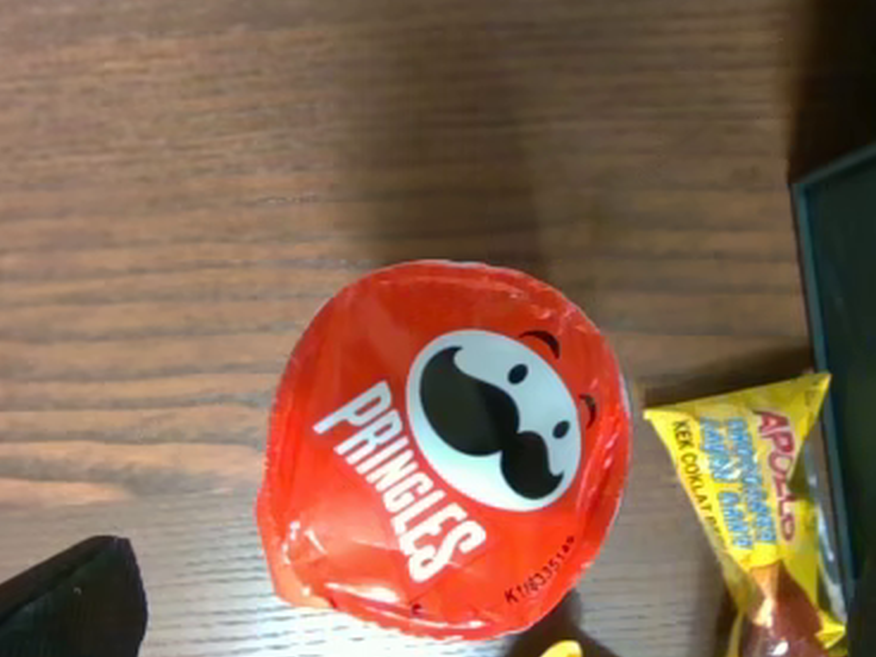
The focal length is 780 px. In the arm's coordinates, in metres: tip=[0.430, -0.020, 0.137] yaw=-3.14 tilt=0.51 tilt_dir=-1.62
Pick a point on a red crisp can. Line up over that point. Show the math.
Red crisp can: pixel (446, 470)
Where the gripper would land: (479, 509)
Error right in the picture ≈ -0.006 m
Error up in the picture ≈ 0.006 m
Picture right, in the arm's axes = (cos(yaw), sin(yaw)) = (cos(-3.14), sin(-3.14)) = (-1.000, -0.002)
Picture up, in the arm's axes = (-sin(yaw), cos(yaw)) = (0.002, -1.000)
Move = error right × picture right + error up × picture up = -0.006 × (-1.000, -0.002) + 0.006 × (0.002, -1.000) = (0.006, -0.006) m
Goal = tip + move = (0.430, -0.020) + (0.006, -0.006) = (0.436, -0.026) m
Length of the move = √(0.006² + (-0.006)²) = 0.008 m
Lined up before the move (within 0.02 m)? 0.008 < 0.02, so yes
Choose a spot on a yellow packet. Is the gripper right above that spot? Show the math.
Yellow packet: pixel (731, 434)
Where the gripper would land: (479, 509)
Error right in the picture ≈ 0.073 m
Error up in the picture ≈ 0.005 m
Picture right, in the arm's axes = (cos(yaw), sin(yaw)) = (cos(-3.14), sin(-3.14)) = (-1.000, -0.002)
Picture up, in the arm's axes = (-sin(yaw), cos(yaw)) = (0.002, -1.000)
Move = error right × picture right + error up × picture up = 0.073 × (-1.000, -0.002) + 0.005 × (0.002, -1.000) = (-0.073, -0.005) m
Goal = tip + move = (0.430, -0.020) + (-0.073, -0.005) = (0.357, -0.025) m
Length of the move = √((-0.073)² + (-0.005)²) = 0.073 m
Lined up (within 0.02 m)? 0.073 ≥ 0.02, so no
